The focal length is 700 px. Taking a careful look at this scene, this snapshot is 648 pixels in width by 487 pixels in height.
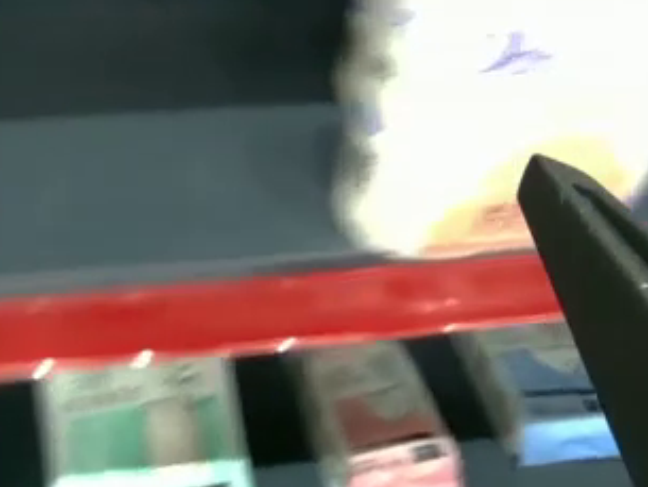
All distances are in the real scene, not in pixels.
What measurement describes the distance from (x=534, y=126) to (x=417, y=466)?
0.457 m

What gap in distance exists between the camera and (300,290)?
0.347m

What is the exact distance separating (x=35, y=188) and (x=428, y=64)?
208mm

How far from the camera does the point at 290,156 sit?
409 mm

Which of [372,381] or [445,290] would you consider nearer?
[445,290]

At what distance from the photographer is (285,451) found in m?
0.708

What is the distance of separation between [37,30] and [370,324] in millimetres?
308

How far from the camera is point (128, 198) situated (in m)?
0.361

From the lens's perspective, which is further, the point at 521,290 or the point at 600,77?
the point at 521,290

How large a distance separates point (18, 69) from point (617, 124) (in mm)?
344

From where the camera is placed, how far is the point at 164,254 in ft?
1.104

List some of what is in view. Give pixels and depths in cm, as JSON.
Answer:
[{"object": "white toilet-paper pack", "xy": [547, 47], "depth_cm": 27.9}]

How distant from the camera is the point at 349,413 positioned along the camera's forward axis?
0.699 meters

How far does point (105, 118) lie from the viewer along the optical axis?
0.407 m

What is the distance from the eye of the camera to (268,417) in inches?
28.52

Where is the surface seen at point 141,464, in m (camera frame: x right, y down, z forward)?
(-0.156, 0.189, 0.592)

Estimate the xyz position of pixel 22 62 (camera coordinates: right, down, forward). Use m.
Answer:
(-0.198, -0.119, 0.435)
